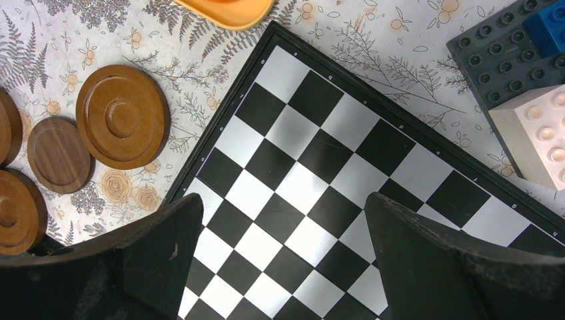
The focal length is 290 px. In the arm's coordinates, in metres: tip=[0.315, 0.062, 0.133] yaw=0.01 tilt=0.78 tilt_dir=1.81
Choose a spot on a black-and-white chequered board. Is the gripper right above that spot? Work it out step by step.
Black-and-white chequered board: pixel (320, 167)
Going straight down, the gripper lands at: (312, 169)
Gap right in the image ≈ 0.007 m
Gap up in the image ≈ 0.003 m
Image right, in the arm's axes = (cos(yaw), sin(yaw)) = (cos(0.01), sin(0.01)) = (1.000, 0.010)
Image up, in the arm's axes = (-sin(yaw), cos(yaw)) = (-0.010, 1.000)
Move = gap right × image right + gap up × image up = 0.007 × (1.000, 0.010) + 0.003 × (-0.010, 1.000) = (0.007, 0.003) m
New position = tip + move = (0.315, 0.062) + (0.007, 0.003) = (0.322, 0.065) m
Length of the move = √(0.007² + 0.003²) = 0.008 m
Lined up (within 0.02 m)? 0.008 < 0.02, so yes
